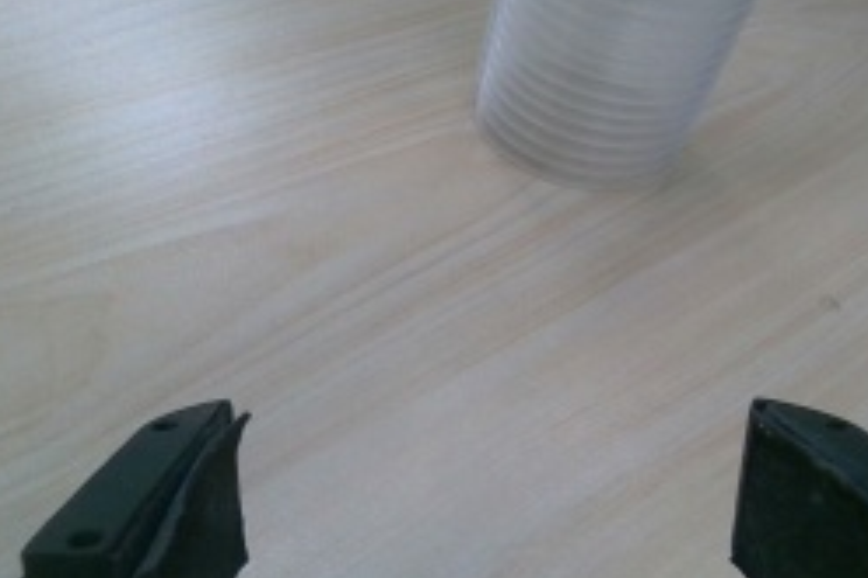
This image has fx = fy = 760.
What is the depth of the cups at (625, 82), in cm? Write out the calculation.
True size: about 6.7 cm
Edge pixels: (481, 82), (712, 82)
Apparent size = 712 - 481 = 231 px
Depth = focal length * true size / apparent size = 760 * 6.7 / 231 = 22.0 cm
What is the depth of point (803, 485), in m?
0.087
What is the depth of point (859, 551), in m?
0.077
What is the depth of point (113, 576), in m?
0.065
